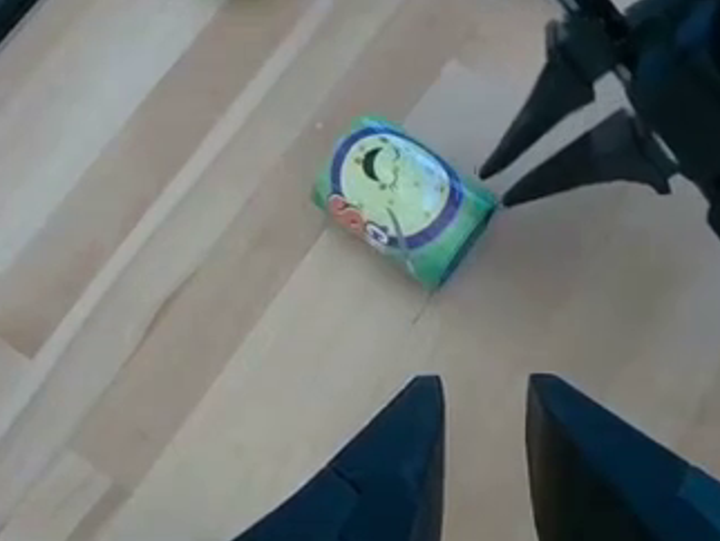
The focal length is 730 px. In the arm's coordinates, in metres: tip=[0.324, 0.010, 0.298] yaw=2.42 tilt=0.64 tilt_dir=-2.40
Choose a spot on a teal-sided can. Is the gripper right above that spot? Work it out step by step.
Teal-sided can: pixel (392, 191)
Where the gripper would land: (387, 469)
Error right in the image ≈ -0.002 m
Error up in the image ≈ 0.135 m
Image right, in the arm's axes = (cos(yaw), sin(yaw)) = (cos(2.42), sin(2.42)) = (-0.751, 0.661)
Image up, in the arm's axes = (-sin(yaw), cos(yaw)) = (-0.661, -0.751)
Move = error right × image right + error up × image up = -0.002 × (-0.751, 0.661) + 0.135 × (-0.661, -0.751) = (-0.088, -0.103) m
Goal = tip + move = (0.324, 0.010) + (-0.088, -0.103) = (0.236, -0.093) m
Length of the move = √((-0.088)² + (-0.103)²) = 0.135 m
Lined up (within 0.02 m)? 0.135 ≥ 0.02, so no
